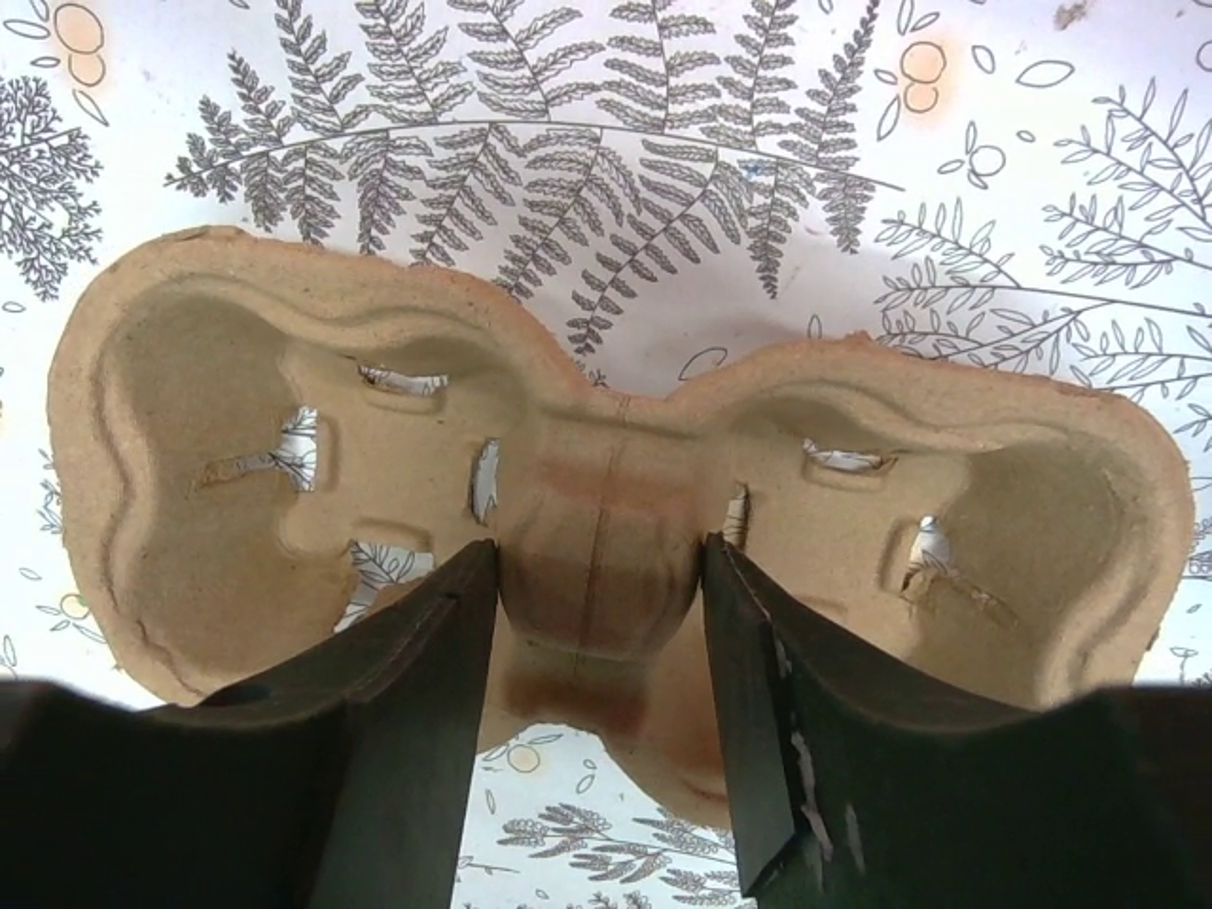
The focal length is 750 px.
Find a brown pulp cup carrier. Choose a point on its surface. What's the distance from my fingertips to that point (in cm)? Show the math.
Where the fingertips would meet: at (599, 558), depth: about 14.9 cm
Brown pulp cup carrier: at (213, 569), depth: about 16.9 cm
Forward = object depth - fingertip depth = 16.9 - 14.9 = 2.0 cm
Right of the fingertips: about -8.9 cm
Down from the fingertips: about 0.5 cm
Total distance = sqrt(forward^2 + right^2 + down^2) = sqrt(2.0^2 + (-8.9)^2 + 0.5^2) = 9.1 cm
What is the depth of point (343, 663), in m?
0.085
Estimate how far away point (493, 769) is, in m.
0.210
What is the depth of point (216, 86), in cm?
16.3
